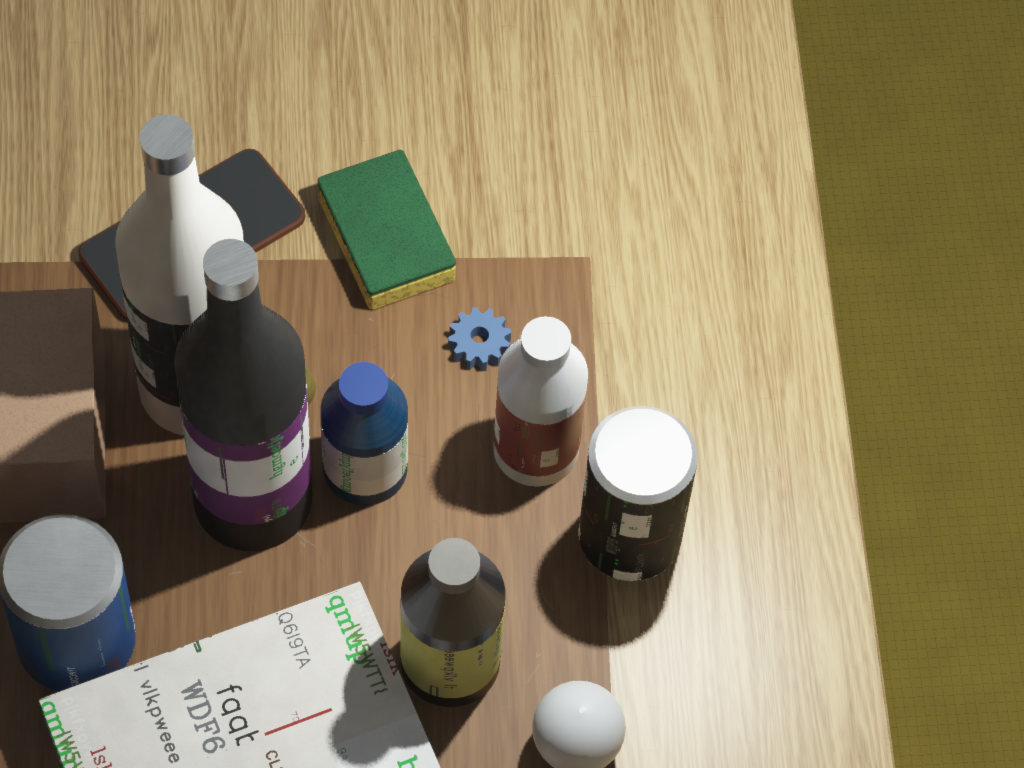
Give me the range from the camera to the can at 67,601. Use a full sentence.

From the viewpoint of this photo, the can at 67,601 is 1.78 m away.

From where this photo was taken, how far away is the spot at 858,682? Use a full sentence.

Along the camera's viewing axis, the spot at 858,682 is 1.90 m out.

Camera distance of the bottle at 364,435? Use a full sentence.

Looking through the camera, the bottle at 364,435 is about 1.86 m away.

